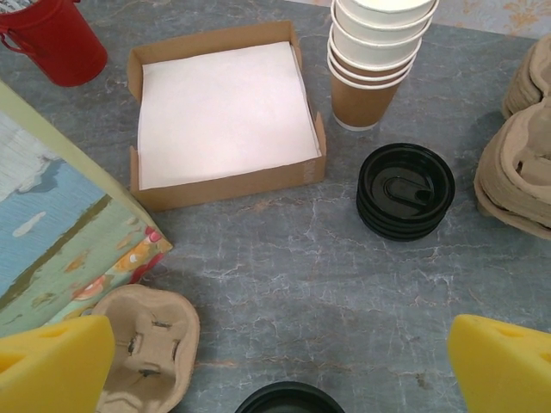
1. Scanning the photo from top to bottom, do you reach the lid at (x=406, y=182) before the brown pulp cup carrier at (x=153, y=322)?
Yes
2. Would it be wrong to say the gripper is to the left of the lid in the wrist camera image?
No
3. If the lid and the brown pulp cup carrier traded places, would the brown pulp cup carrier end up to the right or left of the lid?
Right
